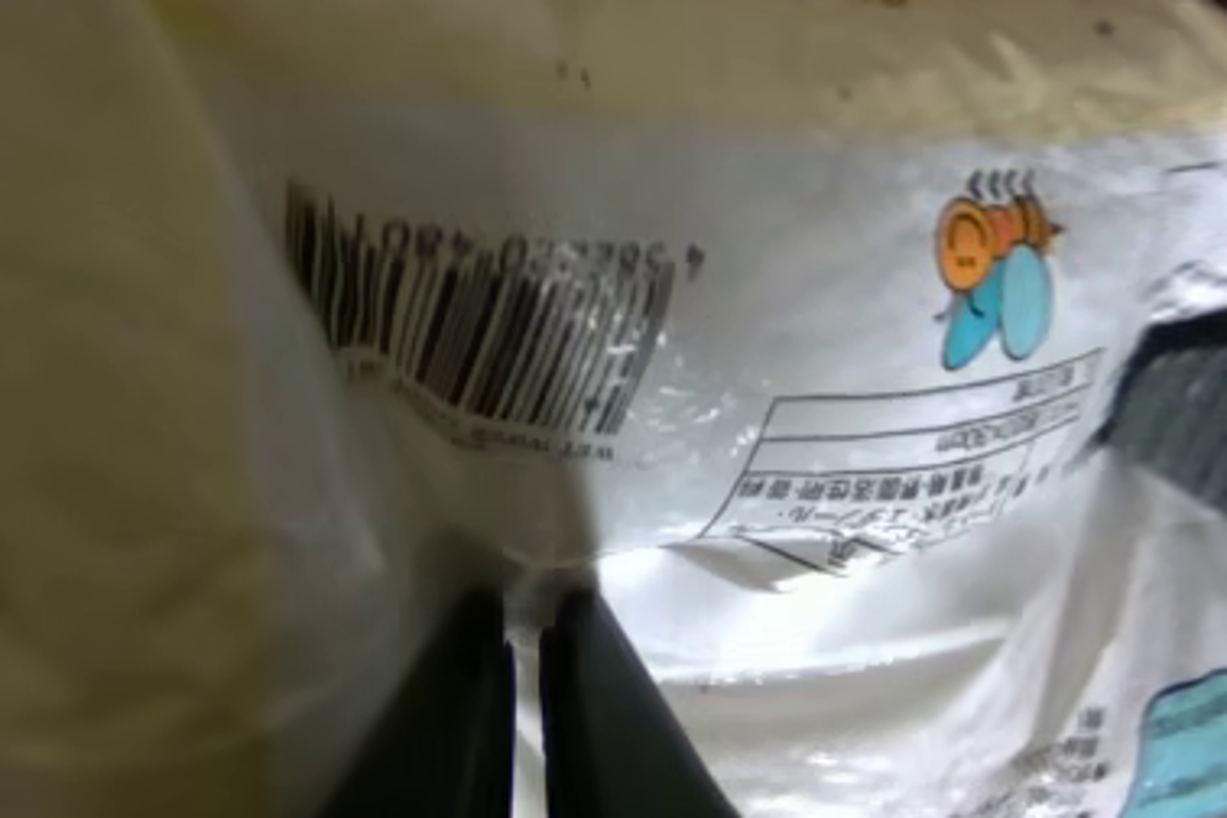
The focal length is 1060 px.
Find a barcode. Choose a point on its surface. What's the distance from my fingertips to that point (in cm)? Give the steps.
Where the fingertips would meet: at (503, 651), depth ≈ 9.5 cm
Barcode: at (514, 322), depth ≈ 8.5 cm
Forward = object depth - fingertip depth = 8.5 - 9.5 = -1.0 cm
Right of the fingertips ≈ 0.1 cm
Down from the fingertips ≈ -3.0 cm
Distance = sqrt(forward^2 + right^2 + down^2) = sqrt((-1.0)^2 + 0.1^2 + (-3.0)^2) = 3.2 cm
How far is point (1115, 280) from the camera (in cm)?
10.8
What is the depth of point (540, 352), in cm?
8.6
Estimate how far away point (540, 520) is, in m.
0.095
